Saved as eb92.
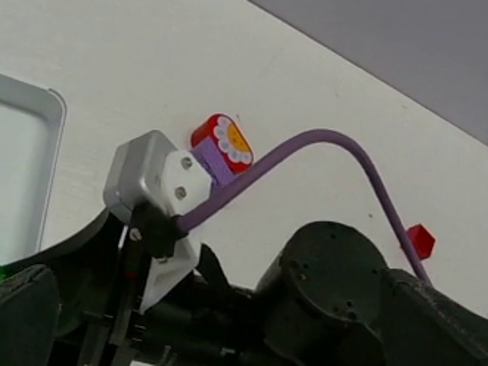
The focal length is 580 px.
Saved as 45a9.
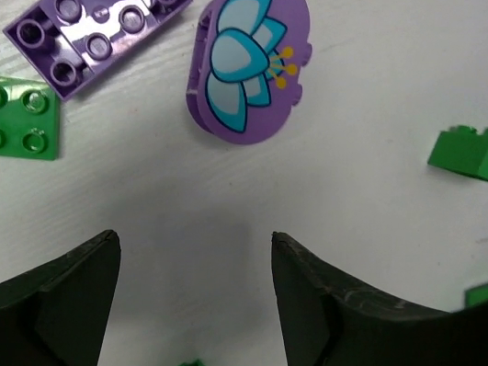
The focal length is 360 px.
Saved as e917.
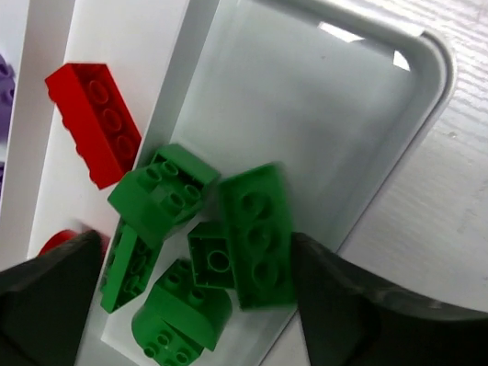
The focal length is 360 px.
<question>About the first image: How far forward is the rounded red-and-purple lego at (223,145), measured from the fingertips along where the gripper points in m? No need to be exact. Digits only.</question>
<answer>0.33</answer>
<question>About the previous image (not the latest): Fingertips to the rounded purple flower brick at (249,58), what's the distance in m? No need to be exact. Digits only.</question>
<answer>0.07</answer>
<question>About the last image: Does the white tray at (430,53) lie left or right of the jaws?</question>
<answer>right</answer>
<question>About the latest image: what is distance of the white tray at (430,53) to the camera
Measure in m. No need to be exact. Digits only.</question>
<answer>0.12</answer>
